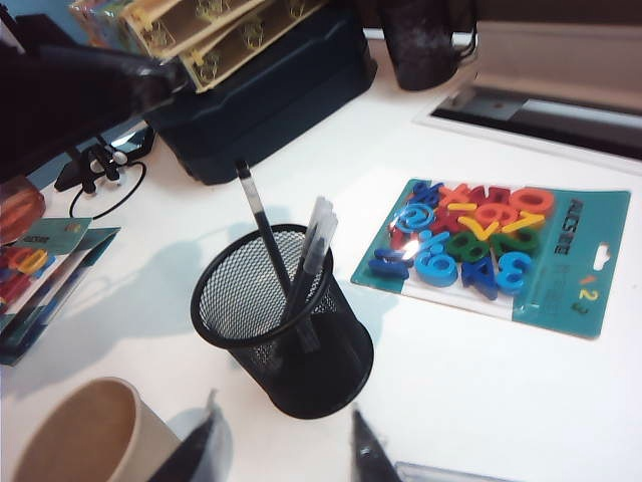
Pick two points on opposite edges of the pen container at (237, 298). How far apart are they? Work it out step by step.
Physical size ≈ 12.8 cm
Edge pixels: (221, 253), (363, 385)
Size in the image = √((363 − 221)² + (385 − 253)²) = 194 px
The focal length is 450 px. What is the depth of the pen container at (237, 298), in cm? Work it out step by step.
Depth = focal length × physical size / size in the image = 450 × 12.8 / 194 = 29.7 cm
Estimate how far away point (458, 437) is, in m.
0.263
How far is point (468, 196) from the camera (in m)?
0.379
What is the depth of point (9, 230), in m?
0.660
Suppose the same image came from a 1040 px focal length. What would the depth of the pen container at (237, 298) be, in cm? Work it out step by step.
Depth = focal length × physical size / size in the image = 1040 × 12.8 / 194 = 68.6 cm
